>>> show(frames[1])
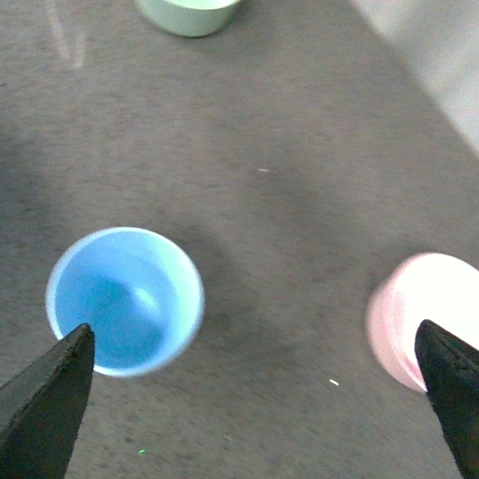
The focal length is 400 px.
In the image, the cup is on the left.
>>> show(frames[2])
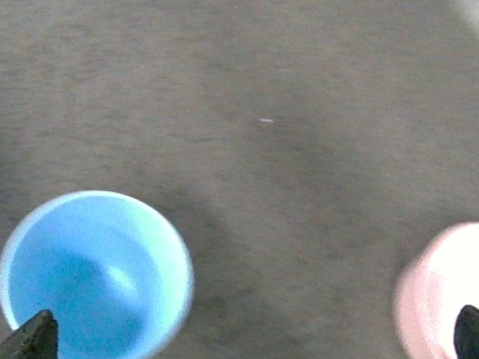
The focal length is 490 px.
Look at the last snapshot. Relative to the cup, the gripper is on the right.
